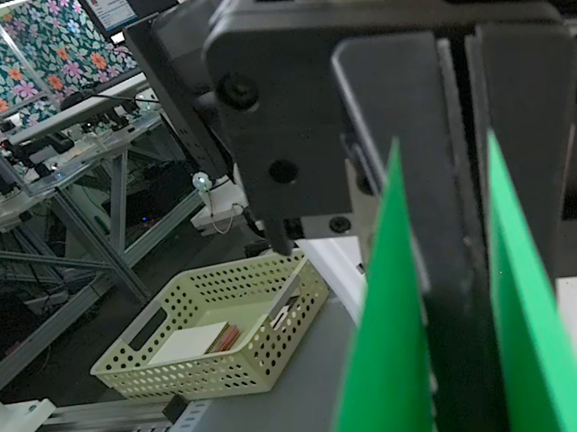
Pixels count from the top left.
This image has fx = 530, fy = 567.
- From the camera's point of view, how much farther is the surface at column 247, row 413 than the surface at column 167, row 27? Don't use digits.
- three hundred fifty-four millimetres
- what is distance between the surface at column 167, row 27 and the surface at column 342, row 218
Don't use digits.
- two hundred ninety-four millimetres
- camera to the surface at column 342, row 218 distance pls
Don't use digits.
- one hundred forty-one millimetres
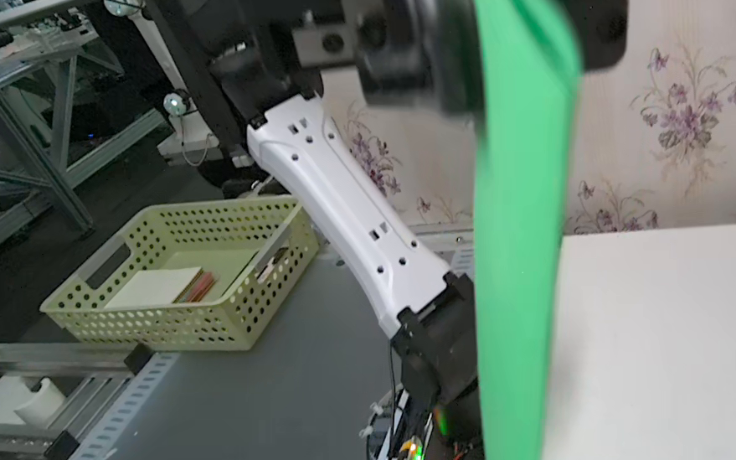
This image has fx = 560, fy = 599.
- From the camera's point of view, how much farther is the surface at column 160, row 232 than the surface at column 621, row 303? Don't use digits.
- three hundred ninety-one millimetres
- what is distance between the surface at column 617, row 117 and the surface at column 187, row 251
Don't use digits.
- six hundred eighty-five millimetres
- camera to the surface at column 617, row 117 distance pls
Don't use digits.
- six hundred thirty-five millimetres
